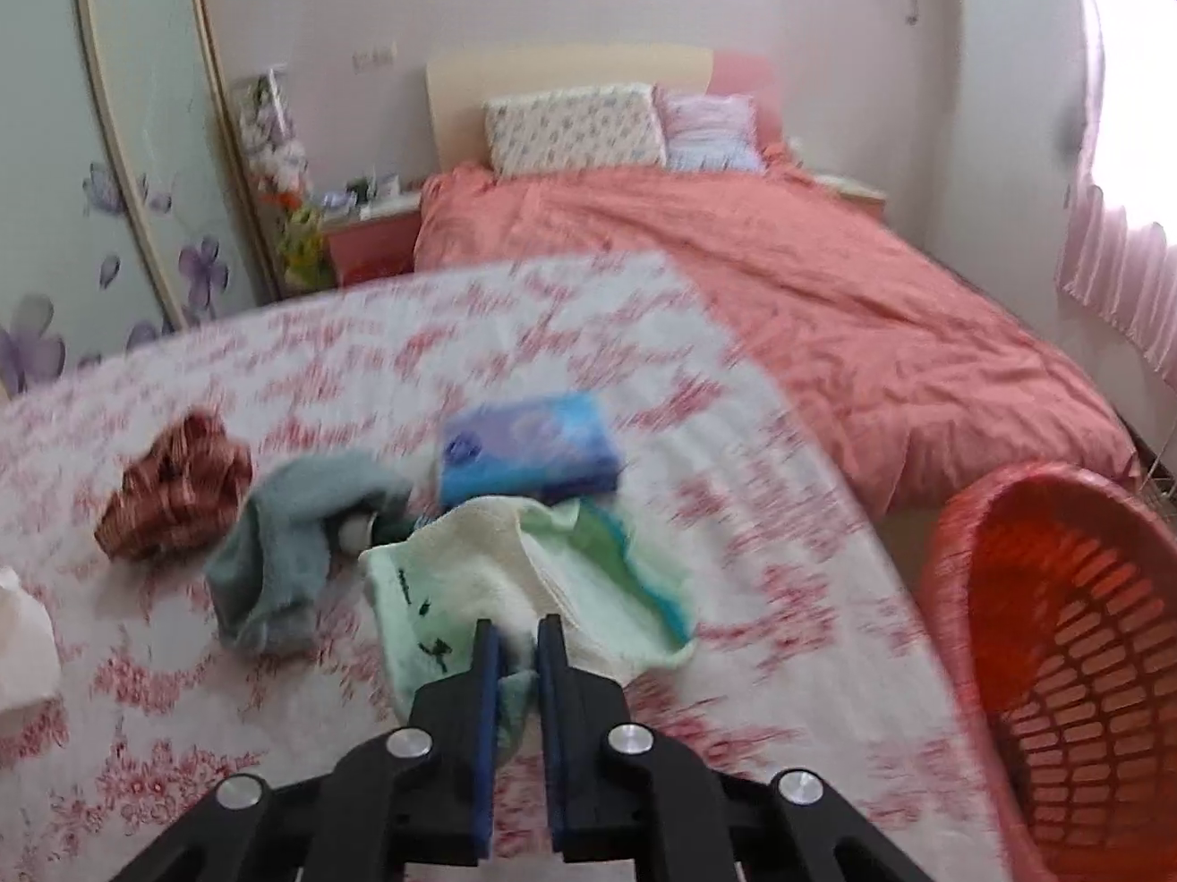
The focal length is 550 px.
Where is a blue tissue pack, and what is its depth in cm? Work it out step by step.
Location: (528, 449)
Edge pixels: (441, 463), (613, 441)
Size in pixels = sqrt((613 - 441)^2 + (463 - 441)^2) = 173 px
True size: about 7.0 cm
Distance = focal length * true size / size in pixels = 550 * 7.0 / 173 = 22.3 cm
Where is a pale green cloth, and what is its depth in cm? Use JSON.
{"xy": [524, 574], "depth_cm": 13.6}
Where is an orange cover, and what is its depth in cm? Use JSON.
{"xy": [792, 279], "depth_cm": 100.7}
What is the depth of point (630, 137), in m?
1.731
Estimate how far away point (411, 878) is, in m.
0.126
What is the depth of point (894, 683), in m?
0.147
